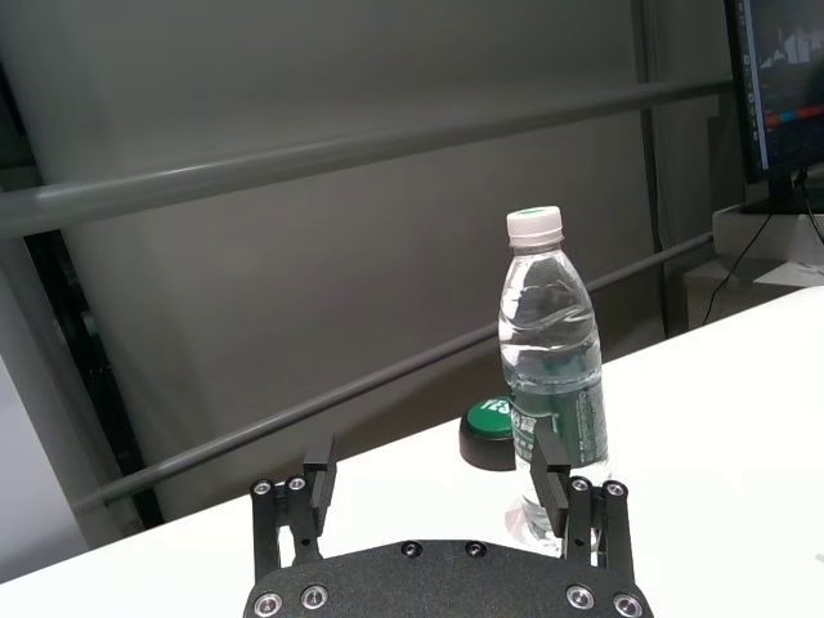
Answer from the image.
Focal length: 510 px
Q: I need the width of the white screw cap. Answer in millimeters.
A: That'd be about 32mm.
Q: How far off is the white screw cap from whoever took this picture (millimeters)?
A: Its depth is about 291mm.
